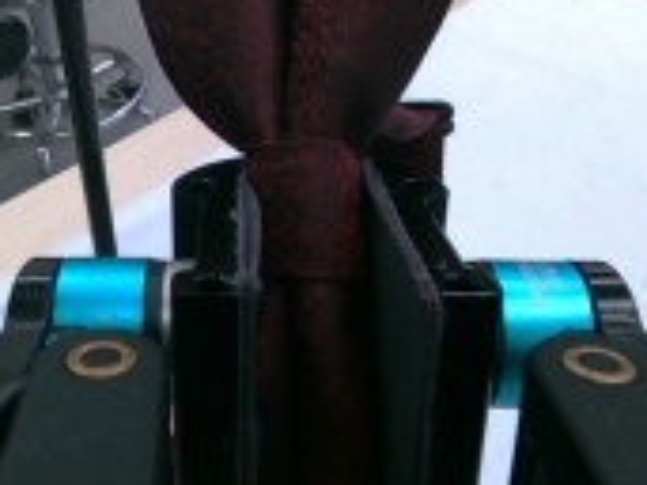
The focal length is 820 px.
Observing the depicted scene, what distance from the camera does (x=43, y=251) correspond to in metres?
0.378

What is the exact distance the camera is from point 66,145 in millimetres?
1419

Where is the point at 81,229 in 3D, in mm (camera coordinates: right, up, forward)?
(-119, 6, 390)

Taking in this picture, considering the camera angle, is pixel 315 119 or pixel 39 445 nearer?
pixel 39 445

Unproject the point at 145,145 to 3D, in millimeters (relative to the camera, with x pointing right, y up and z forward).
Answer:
(-103, 55, 460)

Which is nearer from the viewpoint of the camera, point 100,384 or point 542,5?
point 100,384

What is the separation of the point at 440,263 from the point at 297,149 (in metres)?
0.019

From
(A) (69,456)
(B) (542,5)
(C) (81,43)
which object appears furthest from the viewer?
(B) (542,5)

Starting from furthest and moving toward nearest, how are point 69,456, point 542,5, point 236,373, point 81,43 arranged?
point 542,5
point 81,43
point 236,373
point 69,456

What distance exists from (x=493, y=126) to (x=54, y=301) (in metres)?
0.393

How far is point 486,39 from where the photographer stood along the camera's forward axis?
1.714ft

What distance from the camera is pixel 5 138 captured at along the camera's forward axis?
1.488 metres

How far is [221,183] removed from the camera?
89 millimetres

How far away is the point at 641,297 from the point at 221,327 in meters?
0.317

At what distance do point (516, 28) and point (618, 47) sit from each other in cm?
6.1

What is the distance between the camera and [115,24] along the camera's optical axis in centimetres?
185.4

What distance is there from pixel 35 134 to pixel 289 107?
143.7cm

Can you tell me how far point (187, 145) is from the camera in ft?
1.487

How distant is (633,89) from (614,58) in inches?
1.37

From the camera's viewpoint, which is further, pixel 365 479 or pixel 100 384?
pixel 365 479

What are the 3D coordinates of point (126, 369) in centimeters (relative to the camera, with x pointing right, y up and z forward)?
(-1.6, -1.0, 6.7)

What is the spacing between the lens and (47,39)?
133.6cm

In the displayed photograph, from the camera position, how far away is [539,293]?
0.079 metres
